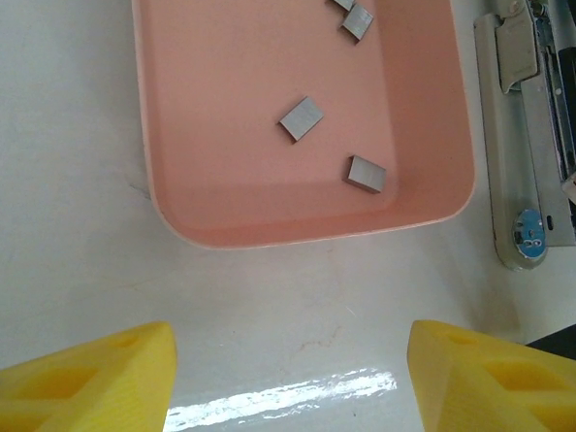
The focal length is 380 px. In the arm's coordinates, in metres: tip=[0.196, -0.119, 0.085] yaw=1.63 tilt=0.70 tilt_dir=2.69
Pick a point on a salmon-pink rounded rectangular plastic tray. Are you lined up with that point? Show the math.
Salmon-pink rounded rectangular plastic tray: at (239, 41)
Going straight down, the gripper lands at: (225, 306)
Gap right in the picture ≈ 0.003 m
Gap up in the picture ≈ 0.117 m
Picture right, in the arm's axes = (cos(yaw), sin(yaw)) = (cos(1.63), sin(1.63)) = (-0.059, 0.998)
Picture up, in the arm's axes = (-sin(yaw), cos(yaw)) = (-0.998, -0.059)
Move = gap right × picture right + gap up × picture up = 0.003 × (-0.059, 0.998) + 0.117 × (-0.998, -0.059) = (-0.117, -0.004) m
New position = tip + move = (0.196, -0.119) + (-0.117, -0.004) = (0.079, -0.123) m
Distance to move = √((-0.117)² + (-0.004)²) = 0.117 m
Lined up (within 0.02 m)? 0.117 ≥ 0.02, so no
